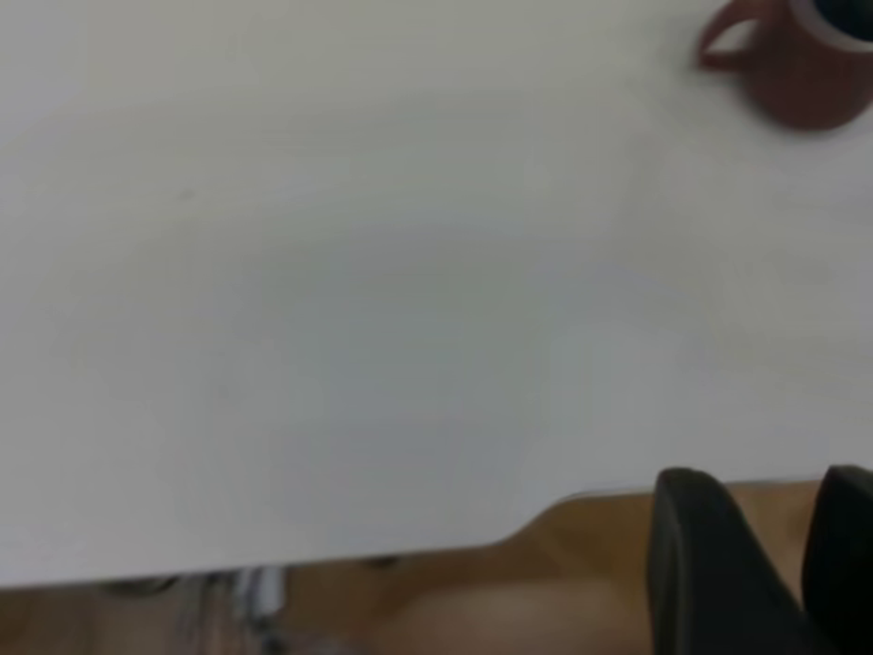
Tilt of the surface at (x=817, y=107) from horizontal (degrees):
90
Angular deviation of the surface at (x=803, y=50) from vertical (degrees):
1
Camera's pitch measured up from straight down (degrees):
18
